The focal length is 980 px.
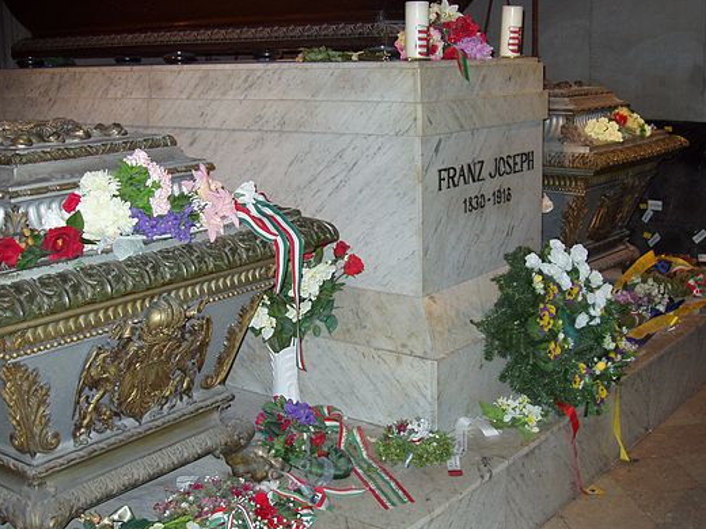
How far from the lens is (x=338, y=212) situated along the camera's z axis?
14.0 ft

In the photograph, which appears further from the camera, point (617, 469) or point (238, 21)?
point (238, 21)

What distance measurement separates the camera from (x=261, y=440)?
3863 millimetres

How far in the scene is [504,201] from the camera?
178 inches

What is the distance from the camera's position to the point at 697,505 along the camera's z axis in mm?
4116

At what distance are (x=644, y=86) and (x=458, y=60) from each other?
4750mm

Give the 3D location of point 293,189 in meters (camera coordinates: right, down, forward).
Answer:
(-0.27, -0.34, 4.42)

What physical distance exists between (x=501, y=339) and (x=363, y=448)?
31.5 inches

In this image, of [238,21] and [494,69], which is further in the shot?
[238,21]

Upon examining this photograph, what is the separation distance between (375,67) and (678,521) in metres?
2.23

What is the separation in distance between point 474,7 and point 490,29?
29cm

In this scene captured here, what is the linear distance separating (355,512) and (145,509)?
2.40ft

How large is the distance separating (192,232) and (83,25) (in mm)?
3740

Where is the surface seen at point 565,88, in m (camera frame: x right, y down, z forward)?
(1.36, -1.12, 6.27)

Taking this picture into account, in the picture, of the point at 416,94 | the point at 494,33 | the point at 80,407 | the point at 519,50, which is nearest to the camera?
the point at 80,407

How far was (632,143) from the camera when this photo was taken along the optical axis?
249 inches

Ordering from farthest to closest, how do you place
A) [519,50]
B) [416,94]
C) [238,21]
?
1. [238,21]
2. [519,50]
3. [416,94]

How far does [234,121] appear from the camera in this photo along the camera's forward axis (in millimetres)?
4548

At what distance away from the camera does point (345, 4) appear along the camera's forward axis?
5107 mm

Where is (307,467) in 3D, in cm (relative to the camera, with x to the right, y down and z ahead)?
(-17, 76, 366)

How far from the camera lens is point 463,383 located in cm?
418

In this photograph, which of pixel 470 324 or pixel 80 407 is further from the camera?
pixel 470 324

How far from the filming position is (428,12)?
415 cm
